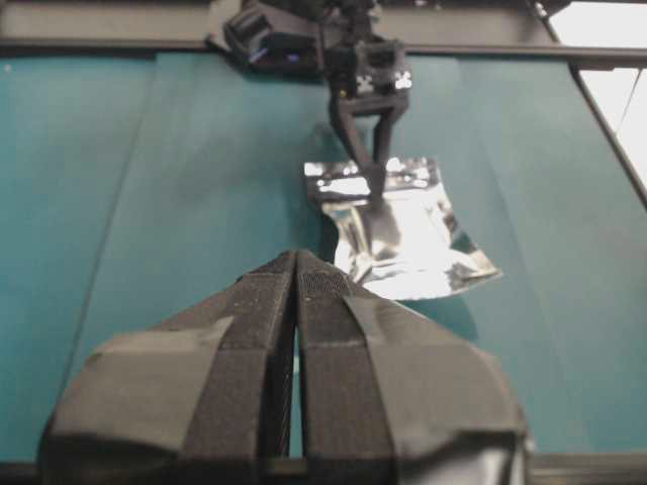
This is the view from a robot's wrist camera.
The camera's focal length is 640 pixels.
Prompt: Between the point at [277, 241] and the point at [598, 413], which is at greater depth?
Response: The point at [277, 241]

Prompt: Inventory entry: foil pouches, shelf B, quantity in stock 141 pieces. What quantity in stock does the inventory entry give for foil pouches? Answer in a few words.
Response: 141 pieces

Prompt: please estimate depth for the bag at [404, 237]
Response: 47.8 cm

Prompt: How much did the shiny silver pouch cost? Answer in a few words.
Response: Can't tell from the photo.

Prompt: Looking at this photo, would you say the point at [401, 75] is nearer to the camera than the point at [401, 143]?
Response: Yes

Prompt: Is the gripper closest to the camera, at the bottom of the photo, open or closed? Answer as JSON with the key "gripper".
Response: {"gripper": "closed"}

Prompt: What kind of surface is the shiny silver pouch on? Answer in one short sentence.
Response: It is on a flat teal surface.

Prompt: What is the distance between the point at [612, 21] and the point at [277, 241], measured point to point?
Response: 53.8 cm

